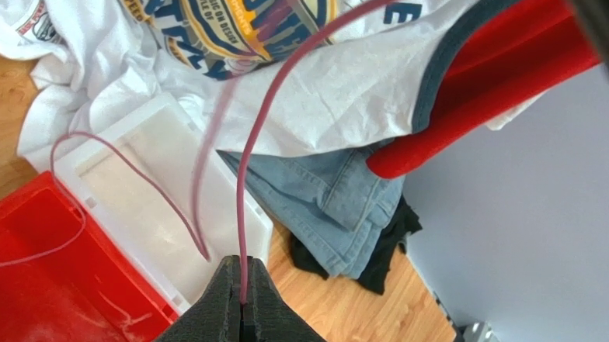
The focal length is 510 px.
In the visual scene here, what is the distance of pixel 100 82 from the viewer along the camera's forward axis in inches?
15.19

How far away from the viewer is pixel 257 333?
8.6cm

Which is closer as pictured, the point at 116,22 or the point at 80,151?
the point at 80,151

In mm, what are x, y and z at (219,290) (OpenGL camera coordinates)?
(-19, -27, -110)

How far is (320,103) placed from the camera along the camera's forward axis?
44.6cm

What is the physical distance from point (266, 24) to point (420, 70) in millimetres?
131

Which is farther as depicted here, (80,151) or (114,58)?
(114,58)

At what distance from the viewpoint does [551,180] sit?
589 millimetres

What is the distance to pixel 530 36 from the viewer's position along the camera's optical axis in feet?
1.352

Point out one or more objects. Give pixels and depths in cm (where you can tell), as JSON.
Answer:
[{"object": "thin pink cable", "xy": [275, 83]}, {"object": "red bin", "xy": [20, 296], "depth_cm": 33.6}]

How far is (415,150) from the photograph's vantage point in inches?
19.25

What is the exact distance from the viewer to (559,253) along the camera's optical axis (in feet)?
2.060

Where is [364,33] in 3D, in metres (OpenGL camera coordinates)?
(0.044, 0.104, -0.400)

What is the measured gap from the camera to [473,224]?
2.173 ft

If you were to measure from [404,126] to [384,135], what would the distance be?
0.061 ft

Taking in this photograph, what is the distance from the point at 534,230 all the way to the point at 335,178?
0.260 metres

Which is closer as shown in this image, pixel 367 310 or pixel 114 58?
pixel 114 58

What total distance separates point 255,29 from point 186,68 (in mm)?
88
